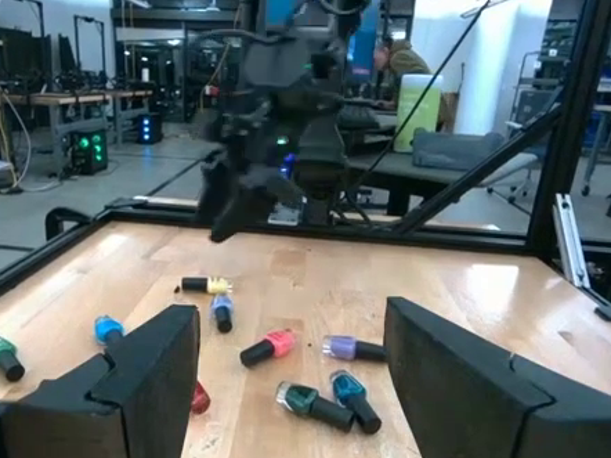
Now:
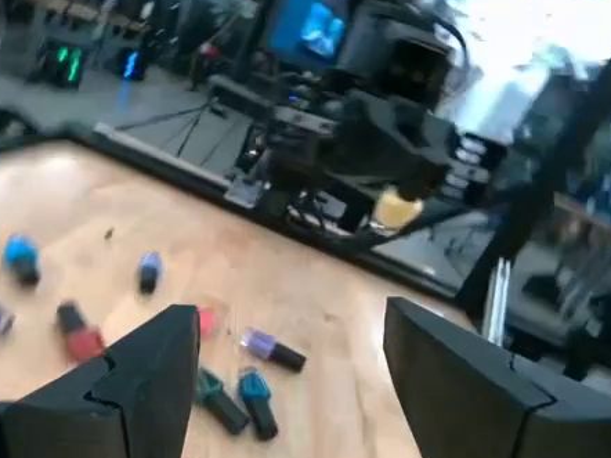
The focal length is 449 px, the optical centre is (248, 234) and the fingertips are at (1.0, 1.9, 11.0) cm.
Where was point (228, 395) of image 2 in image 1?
[327, 399]
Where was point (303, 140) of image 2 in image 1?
[322, 148]
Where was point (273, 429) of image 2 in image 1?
[376, 421]
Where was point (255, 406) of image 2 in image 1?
[353, 404]
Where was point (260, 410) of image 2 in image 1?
[359, 406]
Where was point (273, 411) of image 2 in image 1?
[371, 405]
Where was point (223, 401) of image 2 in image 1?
[324, 406]
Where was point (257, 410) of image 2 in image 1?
[356, 407]
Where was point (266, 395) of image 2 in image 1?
[360, 391]
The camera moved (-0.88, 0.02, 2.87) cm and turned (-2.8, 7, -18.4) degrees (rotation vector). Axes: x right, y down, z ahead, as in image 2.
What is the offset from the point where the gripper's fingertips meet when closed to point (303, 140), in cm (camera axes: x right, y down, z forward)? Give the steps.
Match in image 1: (322, 148)
Lens distortion: small
With the camera's turn undone = (322, 148) rotated by (2.8, -7, 18.4) degrees = (294, 146)
Disparity in x = 294 - 303 = -9 px, too small to triangulate
Depth by eye ~ 33.2 cm
Right of the camera = (x - centre x) * depth / focal length = (303 - 248) * 33.2 / 449 = 4.1 cm
Down from the camera = (y - centre y) * depth / focal length = (140 - 234) * 33.2 / 449 = -7.0 cm
From the fingertips = (right, down, depth) - fingertips = (4.1, -7.0, 33.2) - (1.0, 1.9, 11.0) = (3.1, -8.9, 22.2) cm
If I closed now, would that point be between the fingertips? no
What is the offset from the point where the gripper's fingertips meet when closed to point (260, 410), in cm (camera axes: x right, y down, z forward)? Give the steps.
Match in image 1: (359, 406)
Lens distortion: small
With the camera's turn undone = (359, 406) rotated by (2.8, -7, 18.4) degrees = (248, 396)
Disparity in y = 396 - 410 = -14 px
Pixels from centre = 396 - 234 = 162 px
Depth = (focal length * move down - pixels from centre * move ahead) / disparity = (449 * 0.02 - 162 * 2.87) / (-14) = (8.98 - 464.94) / (-14) = -455.96 / (-14) = 32.6 cm
Right of the camera = (x - centre x) * depth / focal length = (260 - 248) * 32.6 / 449 = 0.9 cm
Down from the camera = (y - centre y) * depth / focal length = (410 - 234) * 32.6 / 449 = 12.8 cm
From the fingertips = (right, down, depth) - fingertips = (0.9, 12.8, 32.6) - (1.0, 1.9, 11.0) = (-0.1, 10.9, 21.6) cm
If I closed now, would that point be between the fingertips? no
